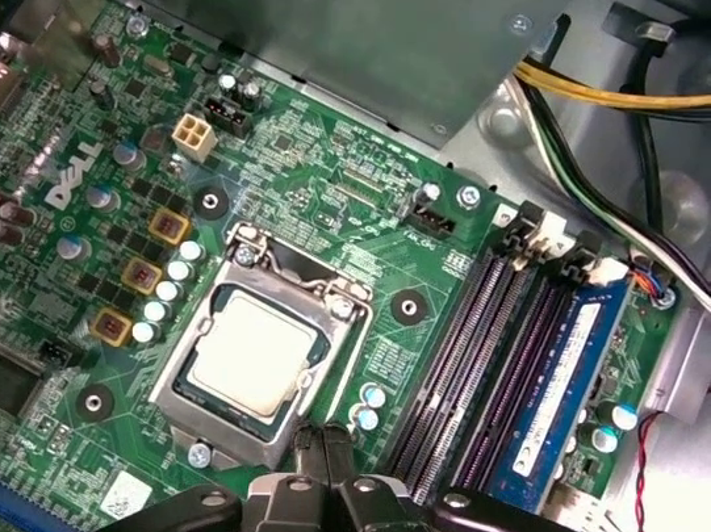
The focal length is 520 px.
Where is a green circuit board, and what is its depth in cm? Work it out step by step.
Pixel: (323, 181)
Edges: (55, 514), (282, 85)
Span in the image = sqrt((282 - 55)**2 + (514 - 85)**2) = 485 px
Physical span ~ 16.0 cm
Distance = focal length * physical span / span in the image = 520 * 16.0 / 485 = 17.2 cm
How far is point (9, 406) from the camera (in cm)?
16.4
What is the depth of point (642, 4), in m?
0.205
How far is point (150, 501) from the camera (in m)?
0.161
